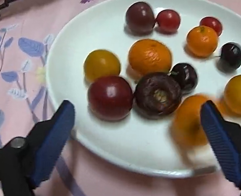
1. distance camera the blurred mandarin seen at column 190, row 119
(in centimetres) Digits only.
14.2
2. Is pixel column 77, row 174 located more distant from the camera compared to the white plate seen at column 84, row 24? (Y/N)
N
3. Checking: how far is pixel column 180, row 125 from my camera right now (centimetres)? Digits only.
14.7
4. whats closer to the camera pixel column 135, row 106 or pixel column 112, row 165
pixel column 112, row 165
5. For this image, determine the depth of pixel column 43, row 79. (in centimetres) Digits only.
21.6
6. Looking at this photo, what's the depth of pixel column 170, row 12 (centimetres)? Digits only.
23.1
